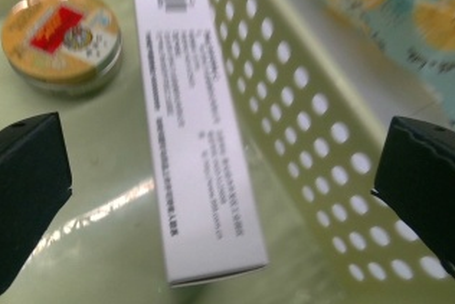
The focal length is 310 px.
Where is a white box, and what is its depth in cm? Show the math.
Location: (199, 139)
Edge pixels: (151, 134), (236, 122)
Size in the image = sqrt((236 - 151)^2 + (134 - 122)^2) = 86 px
True size: about 2.7 cm
Depth = focal length * true size / size in the image = 310 * 2.7 / 86 = 9.7 cm
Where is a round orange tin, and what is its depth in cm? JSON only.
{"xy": [61, 39], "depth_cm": 18.9}
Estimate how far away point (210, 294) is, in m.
0.17
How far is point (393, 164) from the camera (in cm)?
8.0
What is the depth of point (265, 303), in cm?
16.6
